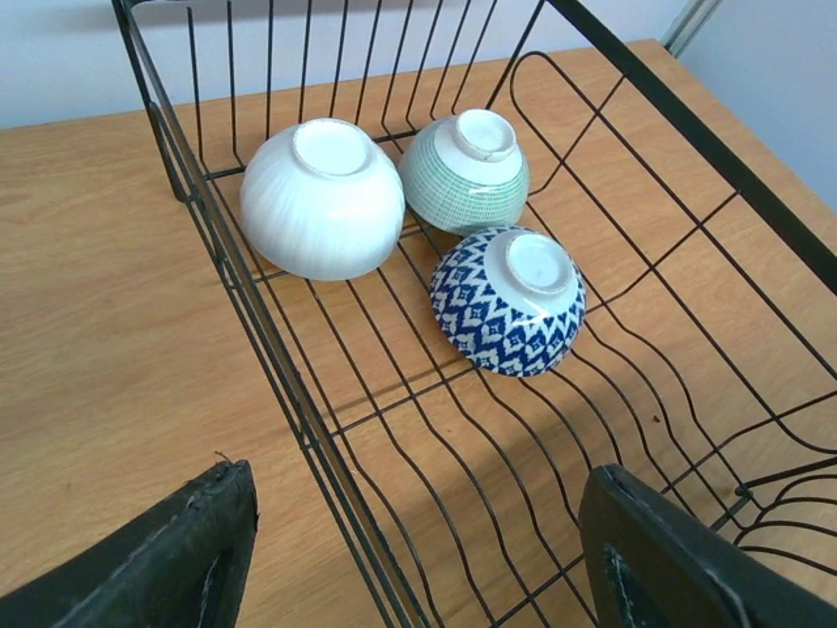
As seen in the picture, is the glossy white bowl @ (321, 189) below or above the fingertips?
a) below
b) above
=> b
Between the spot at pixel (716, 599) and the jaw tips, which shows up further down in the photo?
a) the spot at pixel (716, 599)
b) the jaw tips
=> a
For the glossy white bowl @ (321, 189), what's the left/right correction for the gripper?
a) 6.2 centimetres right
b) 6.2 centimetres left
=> b
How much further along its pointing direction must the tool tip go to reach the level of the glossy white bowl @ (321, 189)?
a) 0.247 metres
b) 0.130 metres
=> a
